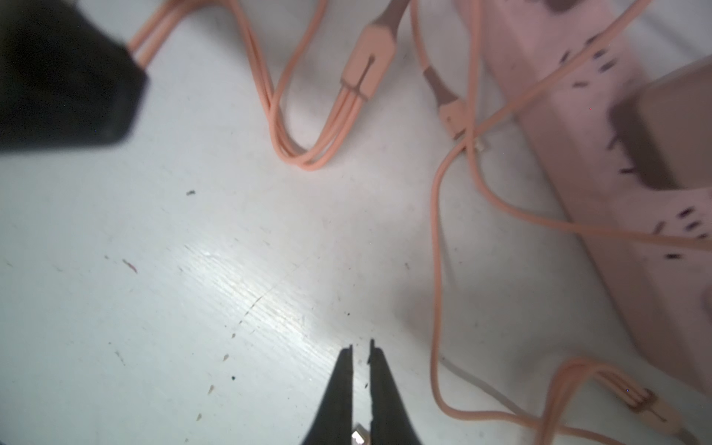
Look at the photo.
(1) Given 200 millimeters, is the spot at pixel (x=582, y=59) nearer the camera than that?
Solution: yes
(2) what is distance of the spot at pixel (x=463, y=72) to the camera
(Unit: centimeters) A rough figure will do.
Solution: ~14 centimeters
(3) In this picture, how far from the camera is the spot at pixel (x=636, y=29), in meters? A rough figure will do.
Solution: ~0.14 meters
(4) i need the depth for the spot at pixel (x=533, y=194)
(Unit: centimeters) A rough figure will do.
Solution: ~14 centimeters
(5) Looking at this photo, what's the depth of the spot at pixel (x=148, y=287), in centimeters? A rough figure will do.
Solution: ~14 centimeters
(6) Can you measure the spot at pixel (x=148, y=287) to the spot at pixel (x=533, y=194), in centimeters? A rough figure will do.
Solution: ~22 centimeters
